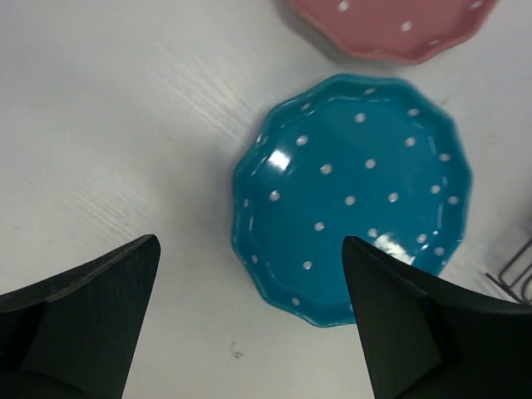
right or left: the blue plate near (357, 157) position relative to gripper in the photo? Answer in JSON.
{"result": "right"}

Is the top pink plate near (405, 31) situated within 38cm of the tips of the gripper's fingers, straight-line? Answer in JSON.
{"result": true}

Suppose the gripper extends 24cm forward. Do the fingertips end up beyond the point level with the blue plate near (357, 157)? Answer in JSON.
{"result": true}

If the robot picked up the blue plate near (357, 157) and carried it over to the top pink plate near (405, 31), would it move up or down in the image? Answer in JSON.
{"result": "up"}

